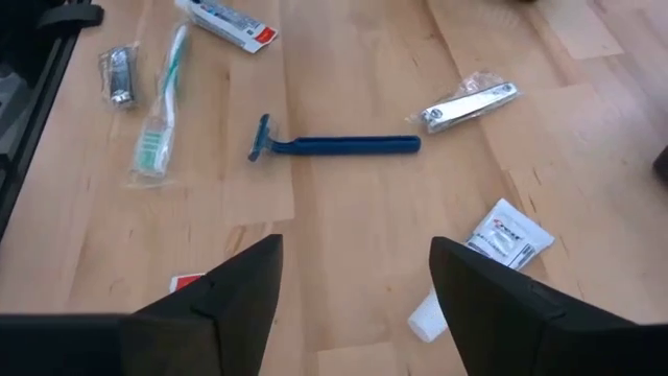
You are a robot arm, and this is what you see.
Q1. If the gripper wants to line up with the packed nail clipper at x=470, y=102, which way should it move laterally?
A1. right

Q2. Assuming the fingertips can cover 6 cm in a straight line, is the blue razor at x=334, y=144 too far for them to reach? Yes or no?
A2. yes

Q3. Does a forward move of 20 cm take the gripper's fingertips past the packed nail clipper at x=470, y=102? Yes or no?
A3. yes

